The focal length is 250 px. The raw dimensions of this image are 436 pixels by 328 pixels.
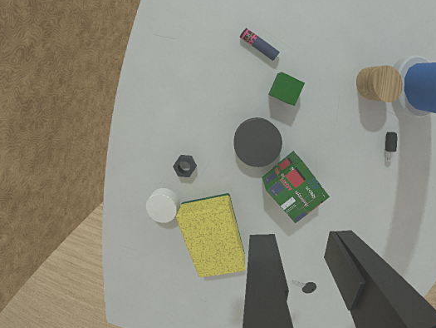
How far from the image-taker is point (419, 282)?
0.375 m

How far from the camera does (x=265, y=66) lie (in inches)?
11.25

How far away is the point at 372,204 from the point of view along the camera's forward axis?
329mm

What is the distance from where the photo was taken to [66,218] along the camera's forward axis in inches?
26.30

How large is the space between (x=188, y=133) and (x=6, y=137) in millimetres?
374

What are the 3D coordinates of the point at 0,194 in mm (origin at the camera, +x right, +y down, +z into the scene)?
(-440, 54, 368)

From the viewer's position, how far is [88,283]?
5.243 ft

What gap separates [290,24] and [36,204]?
64.5 cm

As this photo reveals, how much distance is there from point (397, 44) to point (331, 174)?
0.216 meters

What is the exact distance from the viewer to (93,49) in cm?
57.7

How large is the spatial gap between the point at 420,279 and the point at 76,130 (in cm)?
94.5

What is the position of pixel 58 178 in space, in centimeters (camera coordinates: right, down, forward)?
(-43.9, 3.5, 58.8)

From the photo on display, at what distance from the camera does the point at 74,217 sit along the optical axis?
2.354ft

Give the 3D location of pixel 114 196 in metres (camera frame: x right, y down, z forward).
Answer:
(-0.156, 0.047, 0.350)

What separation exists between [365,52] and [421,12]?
140 mm

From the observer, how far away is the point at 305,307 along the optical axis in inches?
15.63

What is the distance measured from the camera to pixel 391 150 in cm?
28.8
